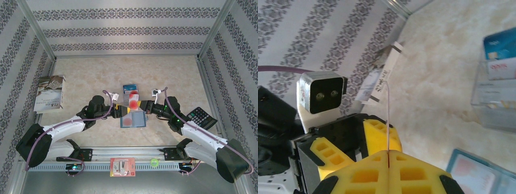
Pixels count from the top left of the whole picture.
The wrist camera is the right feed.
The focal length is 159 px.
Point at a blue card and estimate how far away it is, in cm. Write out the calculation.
Pixel: (499, 42)
Endpoints: (498, 32), (502, 58)
Span in pixels = sqrt((502 - 498)^2 + (58 - 32)^2) = 26 px
Physical span: about 3.6 cm
Distance = focal length * physical span / span in pixels = 159 * 3.6 / 26 = 22.0 cm
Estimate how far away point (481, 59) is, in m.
0.236
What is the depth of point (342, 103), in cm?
74.7
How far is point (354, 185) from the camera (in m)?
0.058
